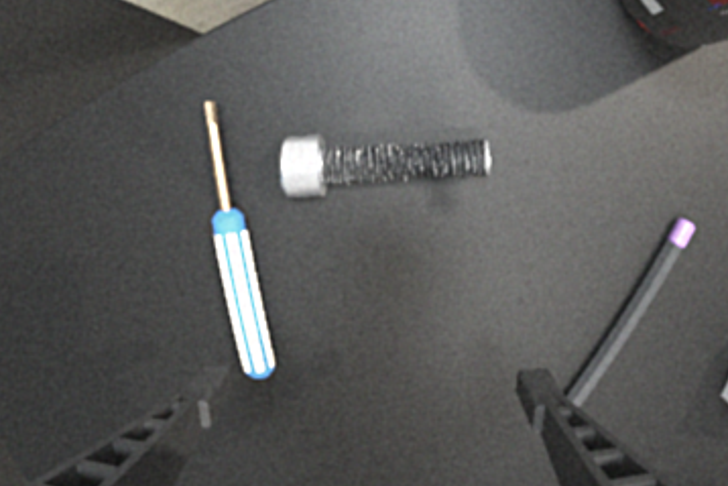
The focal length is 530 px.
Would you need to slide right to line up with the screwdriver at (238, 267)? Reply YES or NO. NO
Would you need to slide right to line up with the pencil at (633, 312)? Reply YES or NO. YES
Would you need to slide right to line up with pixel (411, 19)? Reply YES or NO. YES
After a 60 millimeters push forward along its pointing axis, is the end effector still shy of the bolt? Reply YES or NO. YES
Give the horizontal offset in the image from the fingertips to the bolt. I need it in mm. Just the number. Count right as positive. -9
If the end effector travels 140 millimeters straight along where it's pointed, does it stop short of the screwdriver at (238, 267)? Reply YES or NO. NO
